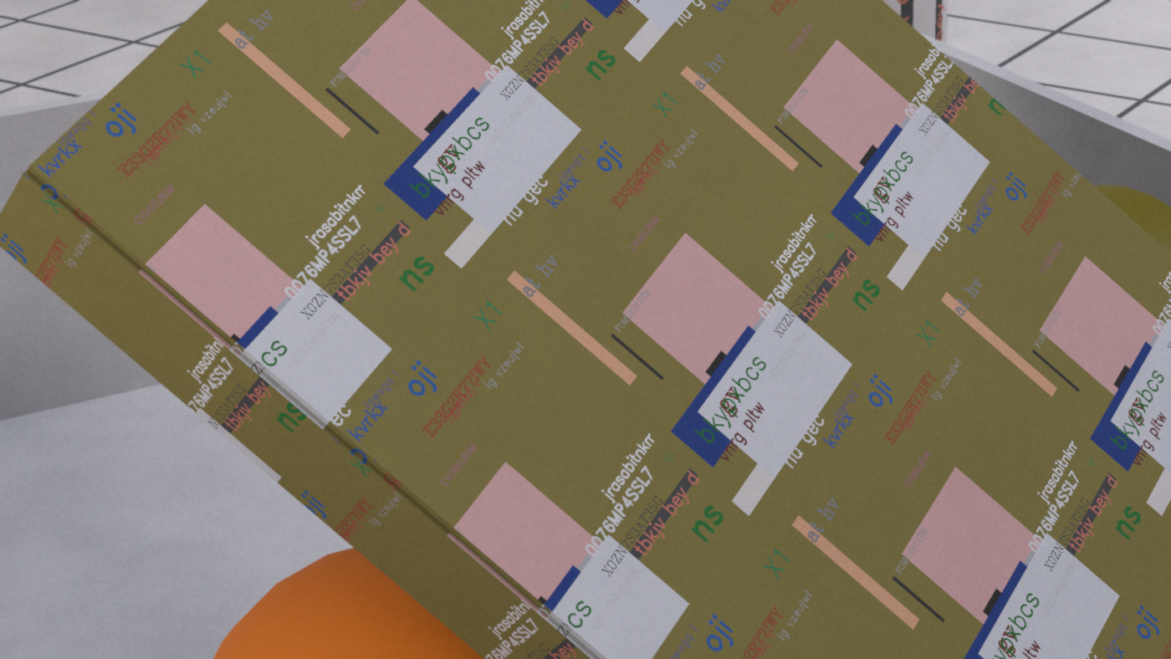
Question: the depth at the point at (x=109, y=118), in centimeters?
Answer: about 36.5 cm

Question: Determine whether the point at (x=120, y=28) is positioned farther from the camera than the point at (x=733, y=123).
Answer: yes

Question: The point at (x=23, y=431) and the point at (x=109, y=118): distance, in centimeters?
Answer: about 26.2 cm

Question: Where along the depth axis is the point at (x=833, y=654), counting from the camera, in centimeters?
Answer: about 37.9 cm

